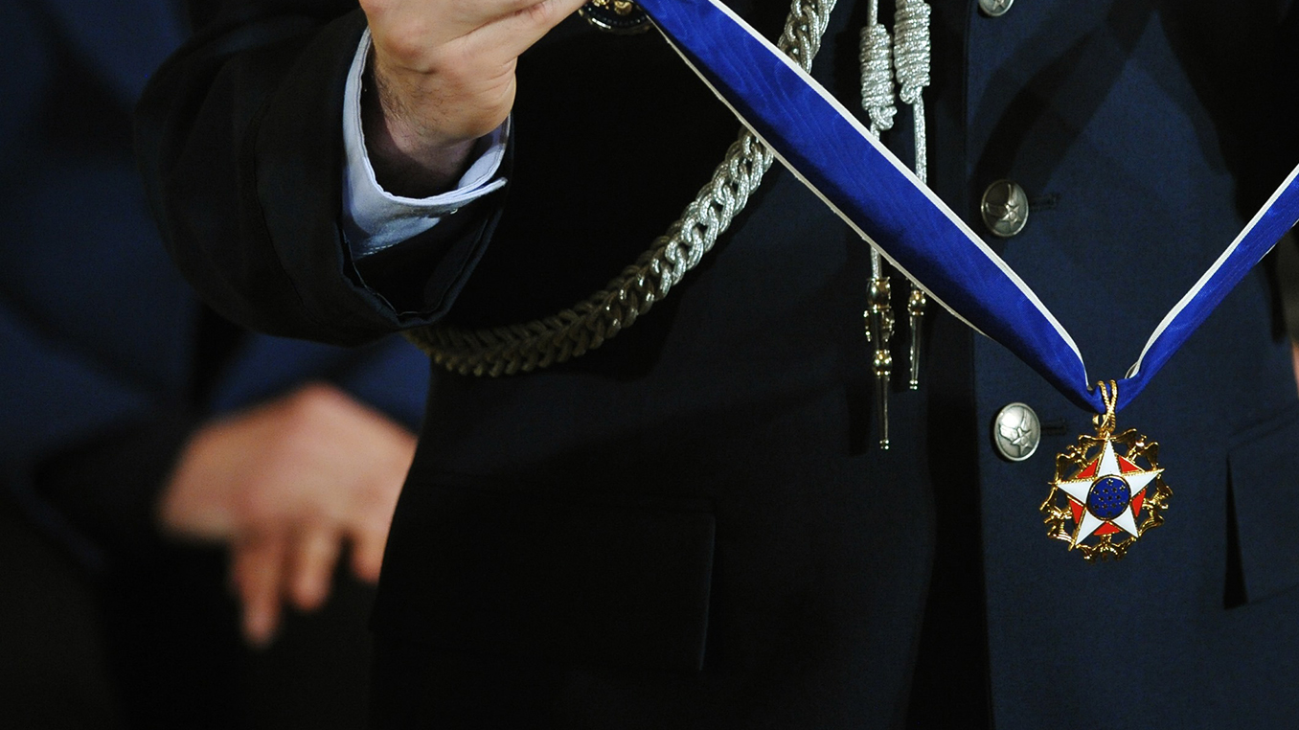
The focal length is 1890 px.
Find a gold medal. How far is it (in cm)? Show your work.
Position in the image: (1105, 488)
Edge pixels: (1089, 559), (1117, 384)
Span in the image = √((1117 − 1089)² + (559 − 384)²) = 177 px
Real span ≈ 7.1 cm
Depth = focal length × real span ÷ span in the image = 1890 × 7.1 ÷ 177 = 75.8 cm
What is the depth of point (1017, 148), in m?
0.763
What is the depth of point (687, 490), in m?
0.769
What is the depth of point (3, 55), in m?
1.030
